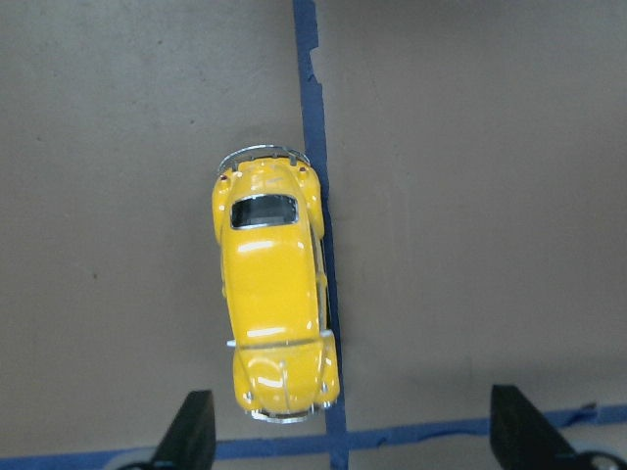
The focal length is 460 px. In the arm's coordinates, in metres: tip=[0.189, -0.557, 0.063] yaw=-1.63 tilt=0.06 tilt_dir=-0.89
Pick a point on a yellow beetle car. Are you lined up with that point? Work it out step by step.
Yellow beetle car: pixel (268, 224)
Spot straight below the gripper: (341, 368)
Gap right in the picture ≈ -0.028 m
Gap up in the picture ≈ 0.060 m
Picture right, in the arm's axes = (cos(yaw), sin(yaw)) = (cos(-1.63), sin(-1.63)) = (-0.059, -0.998)
Picture up, in the arm's axes = (-sin(yaw), cos(yaw)) = (0.998, -0.059)
Move = gap right × picture right + gap up × picture up = -0.028 × (-0.059, -0.998) + 0.060 × (0.998, -0.059) = (0.062, 0.024) m
New position = tip + move = (0.189, -0.557) + (0.062, 0.024) = (0.251, -0.533) m
Length of the move = √(0.062² + 0.024²) = 0.066 m
Lined up (within 0.02 m)? 0.066 ≥ 0.02, so no
